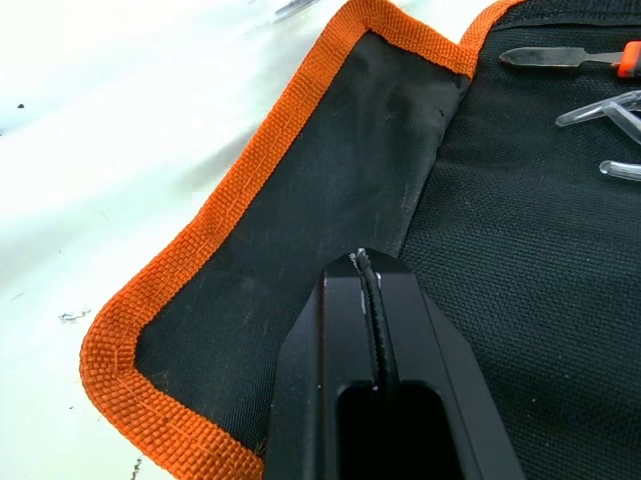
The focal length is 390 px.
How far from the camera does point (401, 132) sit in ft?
0.409

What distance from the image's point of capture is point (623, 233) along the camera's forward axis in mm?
94

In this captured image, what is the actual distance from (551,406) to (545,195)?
0.056 m

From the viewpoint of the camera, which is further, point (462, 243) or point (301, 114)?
point (301, 114)

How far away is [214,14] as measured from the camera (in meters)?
0.226

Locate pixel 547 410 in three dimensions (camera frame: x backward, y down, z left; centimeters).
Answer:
(-7.7, 3.4, -4.5)

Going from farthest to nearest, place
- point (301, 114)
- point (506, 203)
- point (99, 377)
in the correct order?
point (301, 114) → point (506, 203) → point (99, 377)

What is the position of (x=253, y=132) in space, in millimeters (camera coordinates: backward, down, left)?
(-141, -38, 24)

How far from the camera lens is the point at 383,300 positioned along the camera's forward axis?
0.070 meters

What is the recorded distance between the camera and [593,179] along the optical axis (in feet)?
0.348

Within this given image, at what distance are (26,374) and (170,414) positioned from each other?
4.6 centimetres

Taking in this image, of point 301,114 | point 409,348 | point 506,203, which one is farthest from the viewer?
point 301,114

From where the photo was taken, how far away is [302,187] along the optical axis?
11.6 centimetres

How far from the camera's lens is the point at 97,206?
0.143 meters

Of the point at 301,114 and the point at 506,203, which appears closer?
the point at 506,203

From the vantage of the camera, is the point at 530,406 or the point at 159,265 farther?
the point at 159,265

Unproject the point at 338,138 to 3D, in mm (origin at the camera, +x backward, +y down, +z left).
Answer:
(-125, -32, -6)

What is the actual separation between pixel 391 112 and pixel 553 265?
0.227 ft

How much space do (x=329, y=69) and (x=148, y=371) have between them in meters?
0.110

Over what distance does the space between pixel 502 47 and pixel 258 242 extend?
11.5 centimetres

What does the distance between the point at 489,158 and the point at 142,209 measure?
11.3 cm

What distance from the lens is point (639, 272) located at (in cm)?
8.6

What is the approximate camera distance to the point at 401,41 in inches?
5.59
